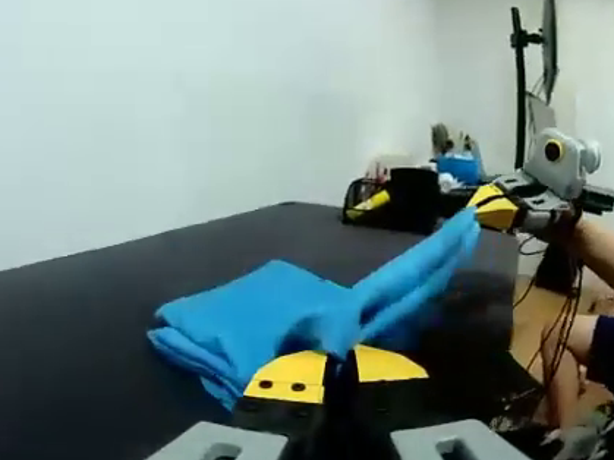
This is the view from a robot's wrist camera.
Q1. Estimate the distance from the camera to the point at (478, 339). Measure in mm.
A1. 285

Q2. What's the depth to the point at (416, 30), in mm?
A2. 1637

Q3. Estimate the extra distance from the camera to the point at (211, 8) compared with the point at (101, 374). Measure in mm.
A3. 398

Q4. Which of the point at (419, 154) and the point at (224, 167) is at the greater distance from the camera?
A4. point at (419, 154)

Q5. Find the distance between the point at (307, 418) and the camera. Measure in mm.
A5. 70

